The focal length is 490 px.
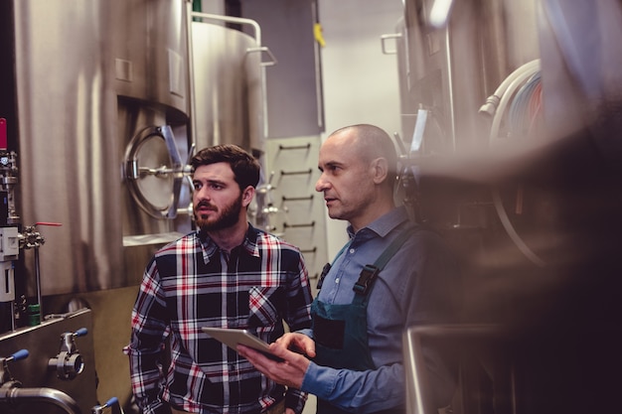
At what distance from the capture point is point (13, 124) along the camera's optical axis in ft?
5.03

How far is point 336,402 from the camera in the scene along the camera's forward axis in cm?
102

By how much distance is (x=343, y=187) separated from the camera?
1160mm

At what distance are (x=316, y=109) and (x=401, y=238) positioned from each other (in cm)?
402

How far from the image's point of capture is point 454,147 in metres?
0.65

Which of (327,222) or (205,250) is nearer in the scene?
(205,250)

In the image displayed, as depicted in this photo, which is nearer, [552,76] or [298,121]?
[552,76]

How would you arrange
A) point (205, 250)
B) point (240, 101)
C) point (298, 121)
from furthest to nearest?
point (298, 121)
point (240, 101)
point (205, 250)

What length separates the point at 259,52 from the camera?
11.9 feet

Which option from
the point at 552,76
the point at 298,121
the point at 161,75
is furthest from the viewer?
the point at 298,121

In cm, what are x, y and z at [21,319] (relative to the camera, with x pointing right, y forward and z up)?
(-83, 141, -32)

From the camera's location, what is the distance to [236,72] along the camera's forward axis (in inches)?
130

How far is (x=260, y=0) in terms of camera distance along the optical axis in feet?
17.1

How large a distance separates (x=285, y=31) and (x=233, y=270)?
4.19 metres

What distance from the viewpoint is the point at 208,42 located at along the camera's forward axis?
3109mm

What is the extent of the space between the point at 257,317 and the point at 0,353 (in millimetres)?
651

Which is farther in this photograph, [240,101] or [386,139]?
[240,101]

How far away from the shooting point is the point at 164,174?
2.16m

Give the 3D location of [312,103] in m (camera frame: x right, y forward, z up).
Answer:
(0.01, 4.94, 1.04)

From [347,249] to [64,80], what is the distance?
114cm

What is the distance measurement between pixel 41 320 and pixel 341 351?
0.94m

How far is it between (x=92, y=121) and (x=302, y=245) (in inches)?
98.1

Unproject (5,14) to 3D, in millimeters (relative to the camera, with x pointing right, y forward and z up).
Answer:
(-950, 1530, 600)
